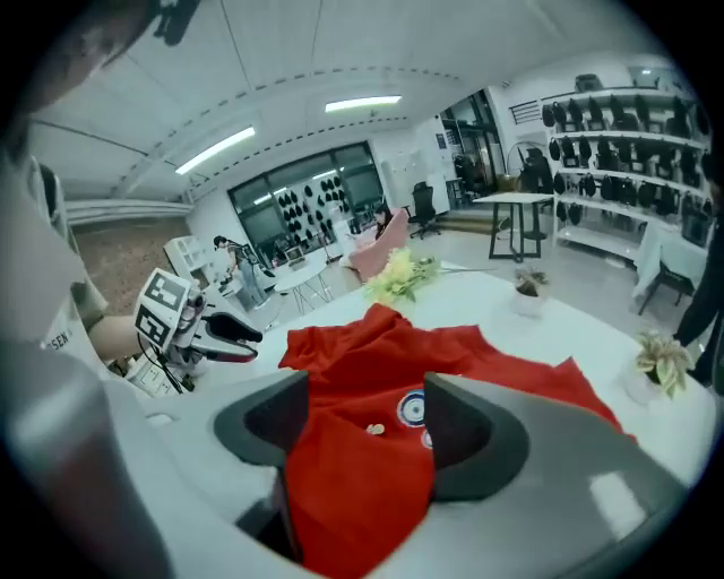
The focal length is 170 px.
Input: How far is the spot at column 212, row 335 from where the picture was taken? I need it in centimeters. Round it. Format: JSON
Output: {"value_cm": 20}
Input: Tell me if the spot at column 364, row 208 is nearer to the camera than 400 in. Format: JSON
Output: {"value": true}
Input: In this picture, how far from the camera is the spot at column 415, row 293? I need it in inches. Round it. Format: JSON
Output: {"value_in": 16}
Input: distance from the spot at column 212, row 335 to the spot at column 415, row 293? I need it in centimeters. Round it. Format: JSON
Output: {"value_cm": 41}
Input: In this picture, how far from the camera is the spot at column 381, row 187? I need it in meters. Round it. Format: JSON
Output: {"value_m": 3.99}
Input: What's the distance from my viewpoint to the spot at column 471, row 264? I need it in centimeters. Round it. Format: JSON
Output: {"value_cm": 196}
